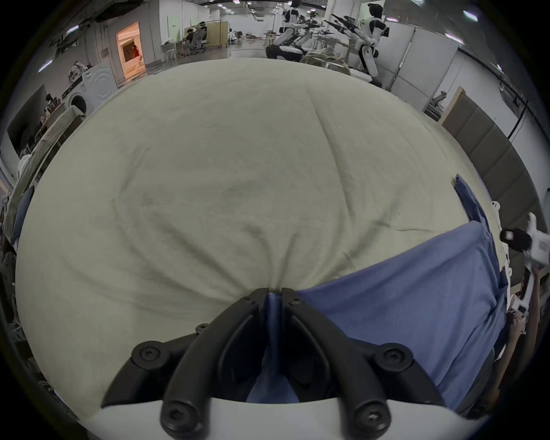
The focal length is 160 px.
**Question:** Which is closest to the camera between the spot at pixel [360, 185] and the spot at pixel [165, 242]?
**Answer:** The spot at pixel [165, 242].

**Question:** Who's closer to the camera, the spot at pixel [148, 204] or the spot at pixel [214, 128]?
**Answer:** The spot at pixel [148, 204].

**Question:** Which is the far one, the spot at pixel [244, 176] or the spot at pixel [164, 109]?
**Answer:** The spot at pixel [164, 109].

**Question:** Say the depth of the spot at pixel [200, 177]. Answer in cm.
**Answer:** 13.1 centimetres.

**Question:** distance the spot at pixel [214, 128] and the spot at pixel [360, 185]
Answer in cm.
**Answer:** 17.8 centimetres.

